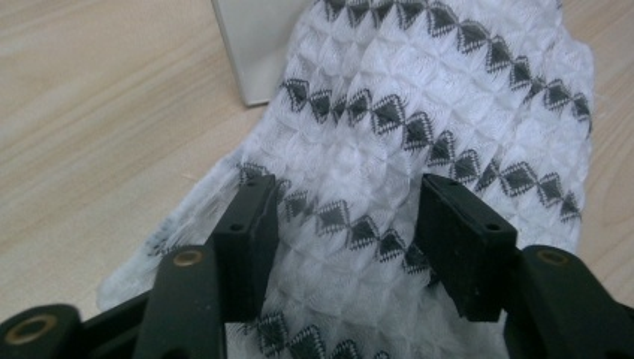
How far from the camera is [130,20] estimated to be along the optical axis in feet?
0.433

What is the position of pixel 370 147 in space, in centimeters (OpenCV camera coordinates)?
(1.4, -0.9, 8.9)

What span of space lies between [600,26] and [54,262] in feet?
0.826

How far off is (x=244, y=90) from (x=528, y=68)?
3.73 inches

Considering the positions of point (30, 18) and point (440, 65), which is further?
point (30, 18)

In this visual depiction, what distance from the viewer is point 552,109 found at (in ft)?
0.323

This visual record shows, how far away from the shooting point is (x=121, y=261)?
0.339ft

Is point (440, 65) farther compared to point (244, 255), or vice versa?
point (440, 65)

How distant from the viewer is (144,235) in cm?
10.7

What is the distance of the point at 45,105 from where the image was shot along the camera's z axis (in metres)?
0.117

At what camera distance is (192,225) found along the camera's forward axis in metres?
0.095

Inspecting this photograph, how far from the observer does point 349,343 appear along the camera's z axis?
0.084 meters

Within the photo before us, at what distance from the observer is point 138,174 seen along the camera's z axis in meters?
0.113

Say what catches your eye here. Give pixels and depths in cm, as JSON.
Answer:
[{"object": "cloth", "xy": [419, 142], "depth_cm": 8.9}, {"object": "rack plate", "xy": [257, 45], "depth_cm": 11.8}]

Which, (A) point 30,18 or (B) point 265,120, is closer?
(B) point 265,120

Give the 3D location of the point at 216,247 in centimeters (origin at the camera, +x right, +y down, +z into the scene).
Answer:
(-2.1, 1.4, 6.7)

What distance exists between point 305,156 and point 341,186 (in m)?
0.017

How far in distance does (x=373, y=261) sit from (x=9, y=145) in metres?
0.128
